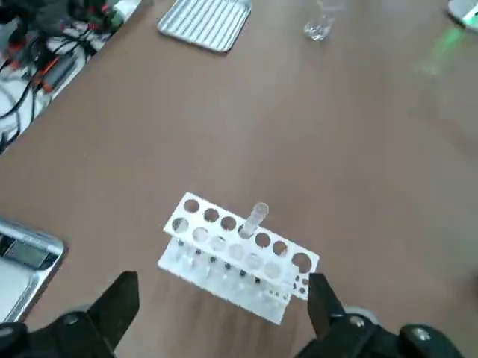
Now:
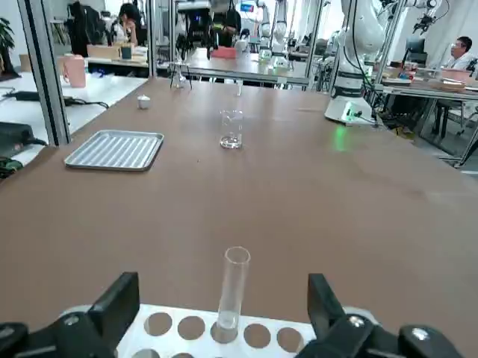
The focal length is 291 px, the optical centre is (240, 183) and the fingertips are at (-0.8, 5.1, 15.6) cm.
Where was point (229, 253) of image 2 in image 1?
[257, 206]
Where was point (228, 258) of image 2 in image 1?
[255, 208]
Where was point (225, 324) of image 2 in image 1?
[247, 229]
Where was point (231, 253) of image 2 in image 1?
[257, 207]
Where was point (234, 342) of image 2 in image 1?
[250, 239]
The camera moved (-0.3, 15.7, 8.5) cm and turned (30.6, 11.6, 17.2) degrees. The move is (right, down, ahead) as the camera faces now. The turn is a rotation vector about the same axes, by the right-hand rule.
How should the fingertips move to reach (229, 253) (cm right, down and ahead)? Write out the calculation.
In image 1: (257, 206)
Lens distortion: small
Corrected for the turn = (257, 206) rotated by (-30.6, -11.6, -17.2) degrees = (229, 388)
Parallax in y = 388 - 253 = 135 px
Pixels from centre = 388 - 183 = 205 px
Depth = (focal length * move down - pixels from centre * move ahead) / parallax = (291 * 15.7 - 205 * 8.5) / 135 = (4568.7 - 1742.5) / 135 = 2826.2 / 135 = 20.9 cm
Right of the camera = (x - centre x) * depth / focal length = (229 - 240) * 20.9 / 291 = -0.8 cm
Down from the camera = (y - centre y) * depth / focal length = (253 - 183) * 20.9 / 291 = 5.0 cm
From the fingertips = (right, down, depth) - fingertips = (-0.8, 5.0, 20.9) - (-0.8, 5.1, 15.6) = (0.0, -0.1, 5.3) cm
Between the fingers? no
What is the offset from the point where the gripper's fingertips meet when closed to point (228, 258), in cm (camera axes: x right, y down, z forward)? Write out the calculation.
In image 1: (255, 208)
Lens distortion: small
Corrected for the turn = (255, 208) rotated by (-30.6, -11.6, -17.2) degrees = (228, 392)
Parallax in y = 392 - 258 = 134 px
Pixels from centre = 392 - 183 = 209 px
Depth = (focal length * move down - pixels from centre * move ahead) / parallax = (291 * 15.7 - 209 * 8.5) / 134 = (4568.7 - 1776.5) / 134 = 2792.2 / 134 = 20.8 cm
Right of the camera = (x - centre x) * depth / focal length = (228 - 240) * 20.8 / 291 = -0.9 cm
Down from the camera = (y - centre y) * depth / focal length = (258 - 183) * 20.8 / 291 = 5.4 cm
From the fingertips = (right, down, depth) - fingertips = (-0.9, 5.4, 20.8) - (-0.8, 5.1, 15.6) = (-0.1, 0.3, 5.2) cm
Between the fingers? no
